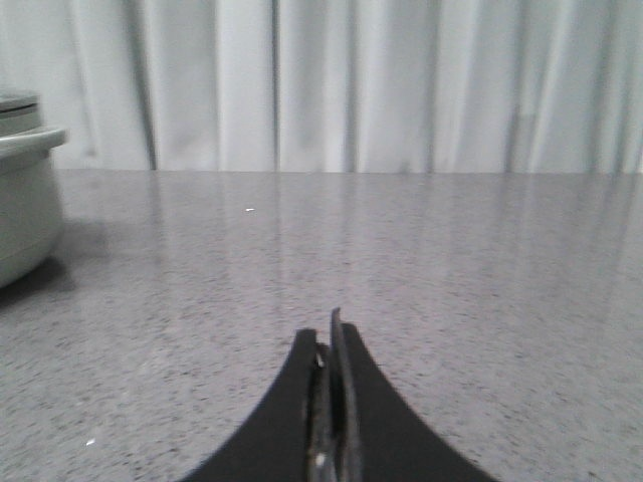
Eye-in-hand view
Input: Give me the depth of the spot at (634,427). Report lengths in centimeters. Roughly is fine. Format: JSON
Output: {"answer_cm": 25}
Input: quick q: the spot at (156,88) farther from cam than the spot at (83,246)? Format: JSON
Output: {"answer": true}
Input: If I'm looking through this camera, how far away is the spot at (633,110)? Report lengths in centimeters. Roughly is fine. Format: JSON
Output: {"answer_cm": 73}
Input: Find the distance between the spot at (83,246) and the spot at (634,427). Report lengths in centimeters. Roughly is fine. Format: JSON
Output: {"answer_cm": 46}
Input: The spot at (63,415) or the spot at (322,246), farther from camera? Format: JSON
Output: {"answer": "spot at (322,246)"}
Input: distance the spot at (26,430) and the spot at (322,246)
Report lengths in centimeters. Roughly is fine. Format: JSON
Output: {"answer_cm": 29}
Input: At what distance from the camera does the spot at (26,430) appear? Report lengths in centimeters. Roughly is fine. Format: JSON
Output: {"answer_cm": 25}
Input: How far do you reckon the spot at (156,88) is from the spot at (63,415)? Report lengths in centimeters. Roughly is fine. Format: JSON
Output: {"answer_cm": 58}
